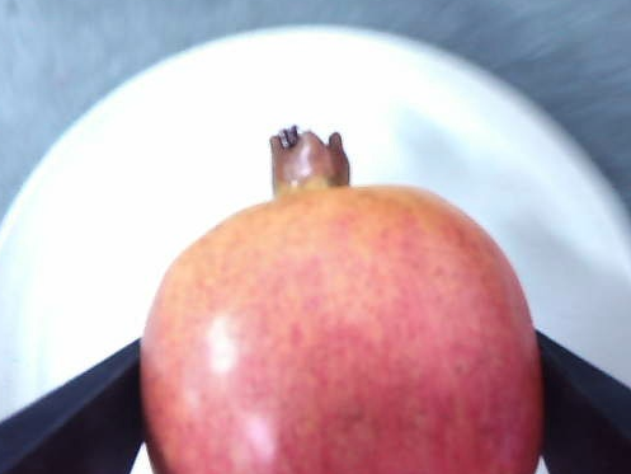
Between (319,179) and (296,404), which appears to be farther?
(319,179)

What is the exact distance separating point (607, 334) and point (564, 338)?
0.038 feet

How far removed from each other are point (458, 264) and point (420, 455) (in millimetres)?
29

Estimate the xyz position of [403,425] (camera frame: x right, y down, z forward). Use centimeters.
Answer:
(1.2, 2.5, 7.9)

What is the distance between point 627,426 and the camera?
0.272 ft

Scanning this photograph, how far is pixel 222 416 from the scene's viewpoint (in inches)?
3.22

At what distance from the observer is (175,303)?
9.4 centimetres

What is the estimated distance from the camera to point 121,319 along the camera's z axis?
193 millimetres

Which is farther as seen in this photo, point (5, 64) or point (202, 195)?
point (5, 64)

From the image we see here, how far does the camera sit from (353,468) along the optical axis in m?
0.078

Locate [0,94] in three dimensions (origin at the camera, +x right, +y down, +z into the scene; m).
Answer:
(-0.118, -0.053, 0.219)

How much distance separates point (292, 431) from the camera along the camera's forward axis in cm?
7.9

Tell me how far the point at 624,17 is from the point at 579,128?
0.128ft

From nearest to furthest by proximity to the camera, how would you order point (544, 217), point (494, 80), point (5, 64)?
point (544, 217), point (494, 80), point (5, 64)

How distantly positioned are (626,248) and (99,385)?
5.07 inches

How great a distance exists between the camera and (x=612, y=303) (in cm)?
15.1

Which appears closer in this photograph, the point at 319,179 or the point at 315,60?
the point at 319,179

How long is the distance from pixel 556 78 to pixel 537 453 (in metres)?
0.126

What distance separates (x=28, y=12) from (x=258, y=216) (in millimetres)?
178

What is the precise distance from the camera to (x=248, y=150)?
0.631ft

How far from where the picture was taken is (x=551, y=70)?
178mm

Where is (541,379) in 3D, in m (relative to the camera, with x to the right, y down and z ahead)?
(0.040, 0.025, 0.101)

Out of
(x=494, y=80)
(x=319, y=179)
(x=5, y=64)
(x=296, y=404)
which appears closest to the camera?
(x=296, y=404)
